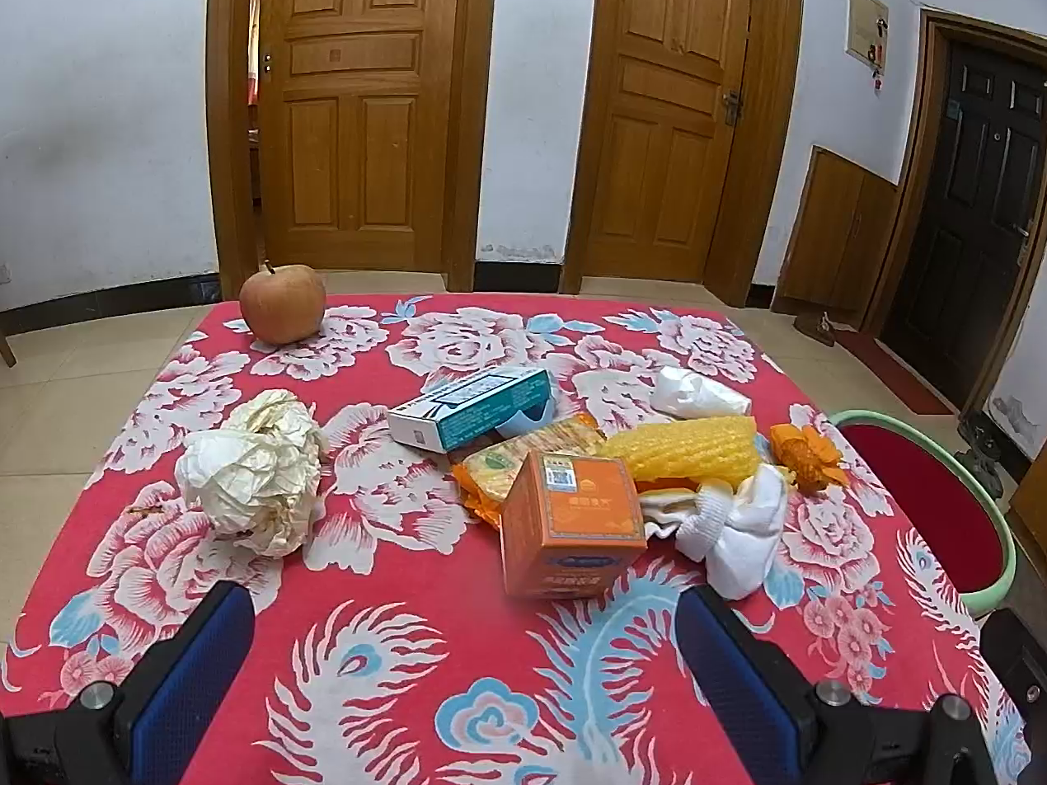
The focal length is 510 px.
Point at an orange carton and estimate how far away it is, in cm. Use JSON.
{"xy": [571, 519], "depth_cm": 18.3}
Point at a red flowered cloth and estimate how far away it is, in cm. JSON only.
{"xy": [424, 756], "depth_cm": 15.6}
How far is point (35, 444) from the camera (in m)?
1.06
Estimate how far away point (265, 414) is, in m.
0.24
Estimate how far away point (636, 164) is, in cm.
187.1
